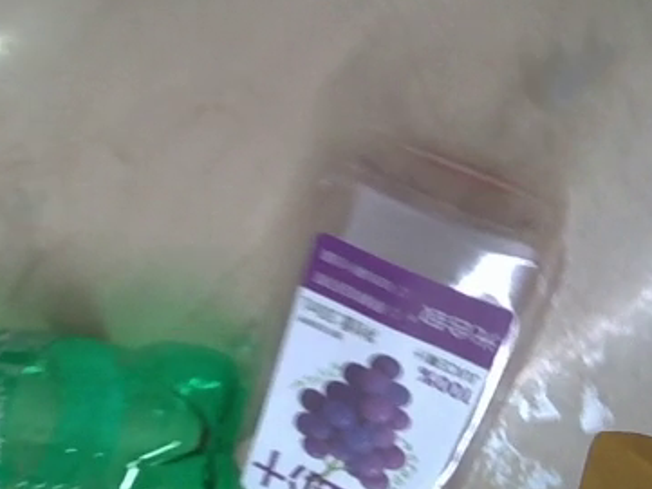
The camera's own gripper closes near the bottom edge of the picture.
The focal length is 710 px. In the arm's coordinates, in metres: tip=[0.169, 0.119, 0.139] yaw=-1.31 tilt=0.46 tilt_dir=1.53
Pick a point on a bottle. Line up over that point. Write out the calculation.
Bottle: pixel (89, 426)
Where the gripper would land: (443, 244)
Gap right in the image ≈ -0.105 m
Gap up in the image ≈ -0.075 m
Image right, in the arm's axes = (cos(yaw), sin(yaw)) = (cos(-1.31), sin(-1.31)) = (0.258, -0.966)
Image up, in the arm's axes = (-sin(yaw), cos(yaw)) = (0.966, 0.258)
Move = gap right × image right + gap up × image up = -0.105 × (0.258, -0.966) + (-0.075) × (0.966, 0.258) = (-0.100, 0.082) m
Target = tip + move = (0.169, 0.119) + (-0.100, 0.082) = (0.069, 0.201) m
Length of the move = √((-0.100)² + 0.082²) = 0.129 m
Lined up before the move (within 0.02 m)? 0.129 ≥ 0.02, so no
